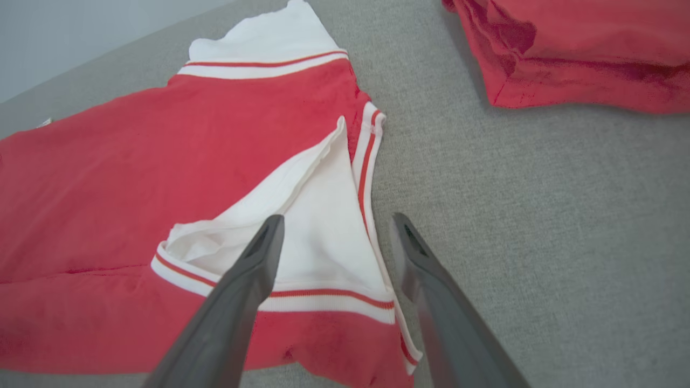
From the camera's viewpoint, is the spot at pixel (515, 41) closer in than the spot at pixel (450, 45)? Reply YES or NO.
Answer: YES
What is the depth value of the spot at pixel (271, 194)?
Answer: 6.8 inches
The spot at pixel (245, 97) is less than 6.7 inches from camera, true? Reply YES or NO.
Answer: NO
